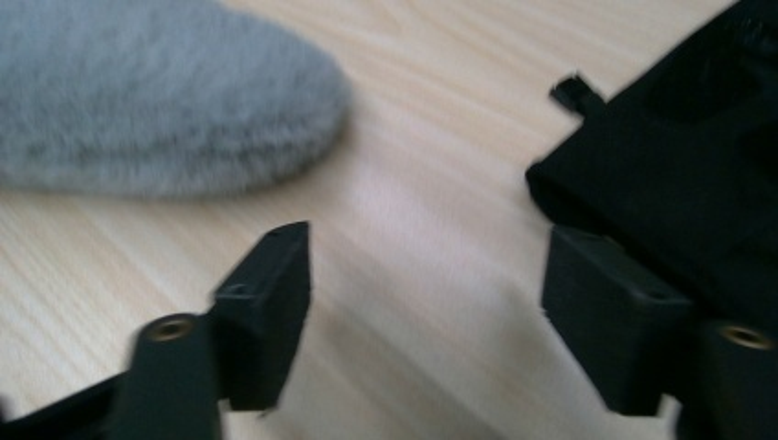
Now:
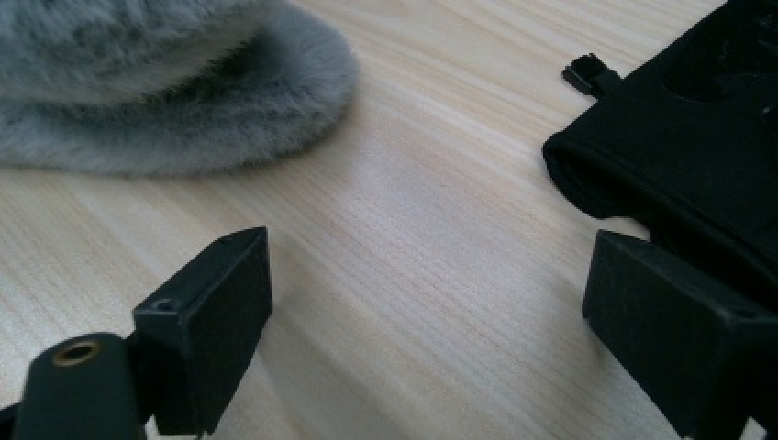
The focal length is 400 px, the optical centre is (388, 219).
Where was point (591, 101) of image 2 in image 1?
[575, 122]
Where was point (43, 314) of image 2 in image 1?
[66, 333]
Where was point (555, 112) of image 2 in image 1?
[540, 132]
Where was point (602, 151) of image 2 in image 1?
[580, 178]
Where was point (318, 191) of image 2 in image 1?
[314, 214]
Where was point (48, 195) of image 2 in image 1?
[65, 220]
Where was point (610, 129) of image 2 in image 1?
[589, 155]
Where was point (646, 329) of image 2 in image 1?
on the gripper
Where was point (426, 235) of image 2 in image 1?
[414, 257]
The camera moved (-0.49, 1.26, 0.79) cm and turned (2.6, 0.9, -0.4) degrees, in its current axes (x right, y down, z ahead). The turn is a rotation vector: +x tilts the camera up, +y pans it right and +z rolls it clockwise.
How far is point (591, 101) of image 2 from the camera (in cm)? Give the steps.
Match in image 1: (575, 122)
Lens distortion: small
Corrected for the turn = (575, 122) rotated by (-2.6, -0.9, 0.4) degrees = (566, 143)
Shift in y = 143 - 101 = 42 px
Pixels from centre = 143 - 219 = -76 px
Depth = (focal length * move down - pixels from centre * move ahead) / shift = (400 * 1.26 - (-76) * 0.79) / 42 = (504 - (-60.04)) / 42 = 564.04 / 42 = 13.4 cm
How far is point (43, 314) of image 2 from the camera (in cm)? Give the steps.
Match in image 1: (66, 333)
Lens distortion: small
Corrected for the turn = (66, 333) rotated by (-2.6, -0.9, 0.4) degrees = (50, 352)
Shift in y = 352 - 314 = 38 px
Pixels from centre = 352 - 219 = 133 px
Depth = (focal length * move down - pixels from centre * move ahead) / shift = (400 * 1.26 - 133 * 0.79) / 38 = (504 - 105.07) / 38 = 398.93 / 38 = 10.5 cm
